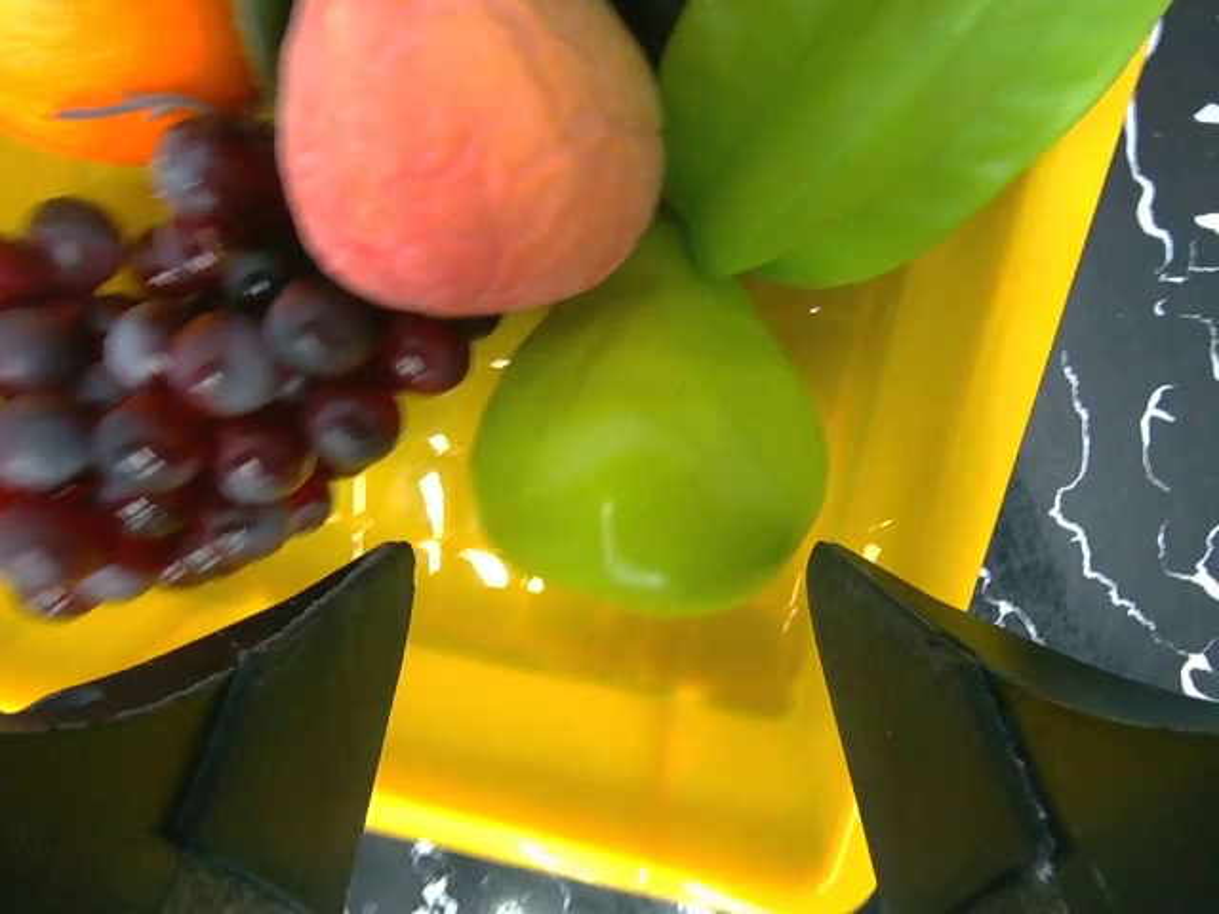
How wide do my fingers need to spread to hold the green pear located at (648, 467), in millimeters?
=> 67 millimeters
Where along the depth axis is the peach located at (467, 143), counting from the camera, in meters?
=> 0.108 meters
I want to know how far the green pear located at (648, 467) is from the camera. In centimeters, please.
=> 13.1 centimeters
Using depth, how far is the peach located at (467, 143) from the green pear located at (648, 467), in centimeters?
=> 5.9 centimeters
